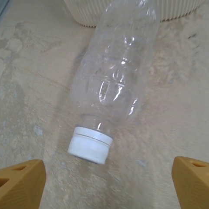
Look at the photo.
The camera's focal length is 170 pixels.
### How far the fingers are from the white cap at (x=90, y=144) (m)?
approx. 0.03 m

